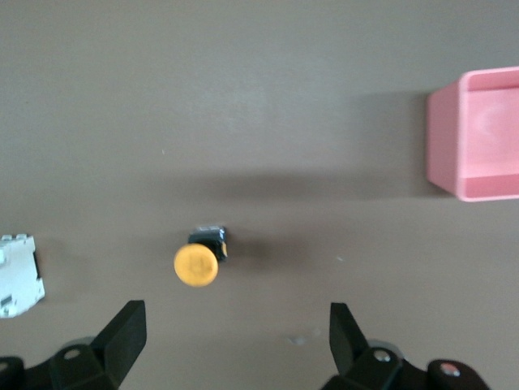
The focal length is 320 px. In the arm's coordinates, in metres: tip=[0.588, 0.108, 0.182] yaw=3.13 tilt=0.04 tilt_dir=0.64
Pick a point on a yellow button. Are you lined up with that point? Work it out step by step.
Yellow button: pixel (195, 260)
Going straight down, the gripper lands at: (255, 226)
Gap right in the picture ≈ -0.050 m
Gap up in the picture ≈ -0.013 m
Picture right, in the arm's axes = (cos(yaw), sin(yaw)) = (cos(3.13), sin(3.13)) = (-1.000, 0.012)
Picture up, in the arm's axes = (-sin(yaw), cos(yaw)) = (-0.012, -1.000)
Move = gap right × picture right + gap up × picture up = -0.050 × (-1.000, 0.012) + (-0.013) × (-0.012, -1.000) = (0.050, 0.012) m
Goal = tip + move = (0.588, 0.108) + (0.050, 0.012) = (0.638, 0.120) m
Distance to move = √(0.050² + 0.012²) = 0.051 m
Lined up (within 0.02 m)? 0.051 ≥ 0.02, so no
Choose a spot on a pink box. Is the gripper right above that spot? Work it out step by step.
Pink box: pixel (473, 114)
Going straight down, the gripper lands at: (255, 226)
Gap right in the picture ≈ 0.229 m
Gap up in the picture ≈ 0.120 m
Picture right, in the arm's axes = (cos(yaw), sin(yaw)) = (cos(3.13), sin(3.13)) = (-1.000, 0.012)
Picture up, in the arm's axes = (-sin(yaw), cos(yaw)) = (-0.012, -1.000)
Move = gap right × picture right + gap up × picture up = 0.229 × (-1.000, 0.012) + 0.120 × (-0.012, -1.000) = (-0.230, -0.117) m
Goal = tip + move = (0.588, 0.108) + (-0.230, -0.117) = (0.358, -0.009) m
Distance to move = √((-0.230)² + (-0.117)²) = 0.258 m
Lined up (within 0.02 m)? 0.258 ≥ 0.02, so no
